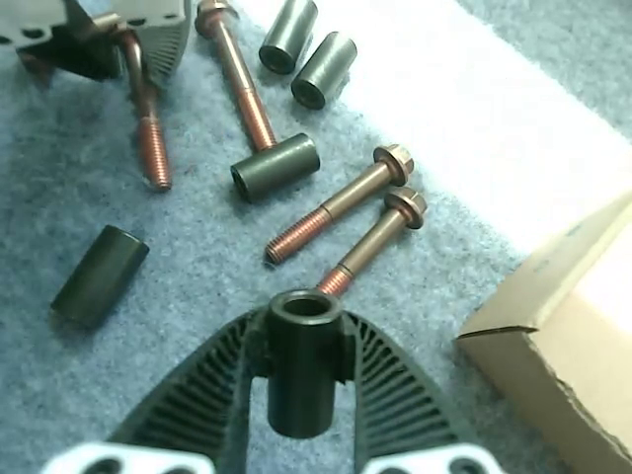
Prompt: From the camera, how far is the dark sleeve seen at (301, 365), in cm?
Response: I'd estimate 11.4 cm.

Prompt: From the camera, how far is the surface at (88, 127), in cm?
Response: I'd estimate 18.4 cm.

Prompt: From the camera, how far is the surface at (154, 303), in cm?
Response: I'd estimate 16.9 cm.

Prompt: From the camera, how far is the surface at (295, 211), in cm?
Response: I'd estimate 19.1 cm.

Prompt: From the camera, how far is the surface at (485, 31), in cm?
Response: I'd estimate 24.2 cm.

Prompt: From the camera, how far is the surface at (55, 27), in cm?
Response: I'd estimate 14.8 cm.

